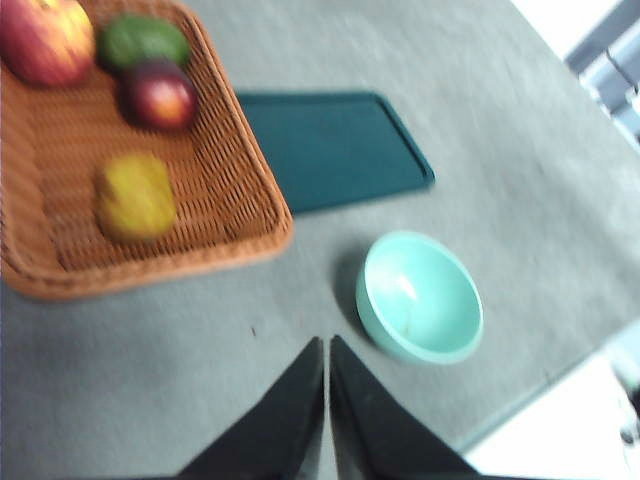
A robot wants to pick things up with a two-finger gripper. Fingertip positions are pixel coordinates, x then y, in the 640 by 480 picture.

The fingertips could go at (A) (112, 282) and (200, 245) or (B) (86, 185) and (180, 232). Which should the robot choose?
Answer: B

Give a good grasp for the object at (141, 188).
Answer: [[79, 212], [183, 208]]

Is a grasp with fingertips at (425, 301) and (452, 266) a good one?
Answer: Yes

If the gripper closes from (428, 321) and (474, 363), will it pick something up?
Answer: Yes

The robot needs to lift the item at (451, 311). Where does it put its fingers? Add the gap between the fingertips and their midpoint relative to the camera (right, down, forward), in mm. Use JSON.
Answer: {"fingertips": [[426, 313], [475, 374]], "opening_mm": 68, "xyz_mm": [113, 95, 419]}

